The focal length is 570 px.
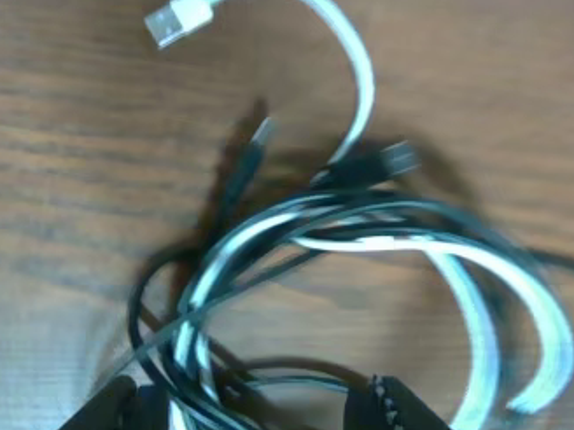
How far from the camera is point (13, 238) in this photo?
8.51 inches

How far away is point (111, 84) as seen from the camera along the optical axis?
226 mm

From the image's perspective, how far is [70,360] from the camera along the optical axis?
0.221 metres

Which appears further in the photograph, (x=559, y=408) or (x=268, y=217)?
(x=559, y=408)

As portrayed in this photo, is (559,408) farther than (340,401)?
Yes

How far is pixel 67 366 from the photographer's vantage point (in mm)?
220

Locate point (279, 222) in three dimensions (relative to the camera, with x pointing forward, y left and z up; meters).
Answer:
(0.227, 0.003, -0.003)

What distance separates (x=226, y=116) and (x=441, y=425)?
181mm

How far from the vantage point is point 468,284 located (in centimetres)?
26.3

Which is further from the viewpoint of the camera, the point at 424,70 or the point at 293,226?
the point at 424,70

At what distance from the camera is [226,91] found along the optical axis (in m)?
0.237

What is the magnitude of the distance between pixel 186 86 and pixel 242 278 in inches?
3.27

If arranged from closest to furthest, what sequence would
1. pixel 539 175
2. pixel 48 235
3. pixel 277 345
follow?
pixel 48 235, pixel 277 345, pixel 539 175

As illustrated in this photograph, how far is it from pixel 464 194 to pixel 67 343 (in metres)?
0.183

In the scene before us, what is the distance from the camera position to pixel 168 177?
23.1 cm

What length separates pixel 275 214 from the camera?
0.227 meters

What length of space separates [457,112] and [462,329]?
3.89 inches

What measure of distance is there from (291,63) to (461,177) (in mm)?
93

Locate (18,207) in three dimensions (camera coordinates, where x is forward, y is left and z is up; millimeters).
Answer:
(217, 105, 3)

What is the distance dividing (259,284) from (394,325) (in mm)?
64

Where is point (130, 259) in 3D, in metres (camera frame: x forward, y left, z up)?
(0.227, 0.063, -0.018)

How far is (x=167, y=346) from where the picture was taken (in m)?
0.226

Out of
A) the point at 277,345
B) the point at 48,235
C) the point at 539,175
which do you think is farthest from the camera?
the point at 539,175
